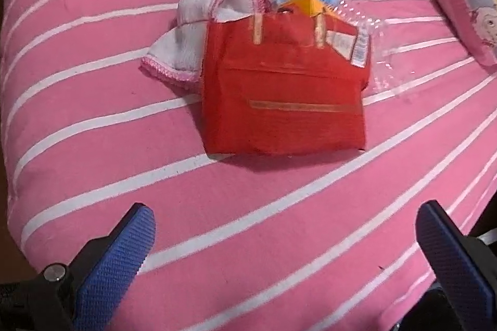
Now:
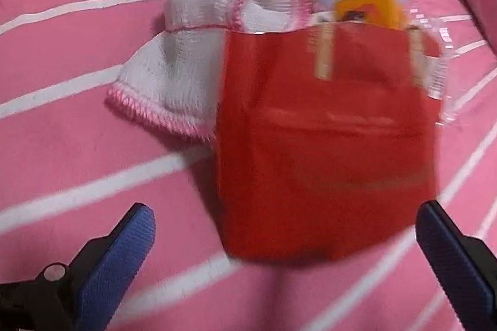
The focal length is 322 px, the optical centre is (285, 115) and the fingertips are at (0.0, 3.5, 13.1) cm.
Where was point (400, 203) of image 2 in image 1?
[315, 123]
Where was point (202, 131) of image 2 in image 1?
[195, 78]
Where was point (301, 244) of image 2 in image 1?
[246, 142]
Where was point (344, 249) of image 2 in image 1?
[278, 150]
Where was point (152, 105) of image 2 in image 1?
[168, 67]
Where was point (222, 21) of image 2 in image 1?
[206, 17]
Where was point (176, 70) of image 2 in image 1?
[182, 47]
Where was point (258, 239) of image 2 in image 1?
[221, 138]
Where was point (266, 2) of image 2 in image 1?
[239, 7]
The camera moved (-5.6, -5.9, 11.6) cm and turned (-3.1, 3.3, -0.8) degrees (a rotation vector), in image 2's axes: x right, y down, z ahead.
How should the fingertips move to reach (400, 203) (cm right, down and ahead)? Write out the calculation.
In image 1: (315, 123)
Lens distortion: too large to triangulate
Depth ≈ 17.2 cm
Right of the camera ≈ 6.7 cm
Down from the camera ≈ 5.1 cm
Offset = (right, down, depth) - fingertips = (6.7, 5.1, 17.2) - (0.0, 3.5, 13.1) = (6.7, 1.6, 4.1) cm
Between the fingers? no
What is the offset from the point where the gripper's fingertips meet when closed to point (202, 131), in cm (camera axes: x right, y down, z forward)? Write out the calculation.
In image 1: (195, 78)
Lens distortion: small
Corrected for the turn = (195, 78) rotated by (3.1, -3.3, 0.8) degrees = (175, 58)
Parallax in y = 58 - 131 = -73 px
Pixels from centre = 58 - 115 = -57 px
Depth = (focal length × move down - pixels from centre × move ahead) / parallax = (322 × (-5.9) - (-57) × 11.6) / (-73) = (-1899.8 - (-661.2)) / (-73) = -1238.6 / (-73) = 17.0 cm
Right of the camera = (x - centre x) × depth / focal length = (202 - 285) × 17.0 / 322 = -4.4 cm
Down from the camera = (y - centre y) × depth / focal length = (131 - 115) × 17.0 / 322 = 0.8 cm
Offset = (right, down, depth) - fingertips = (-4.4, 0.8, 17.0) - (0.0, 3.5, 13.1) = (-4.4, -2.7, 3.9) cm
Between the fingers? no
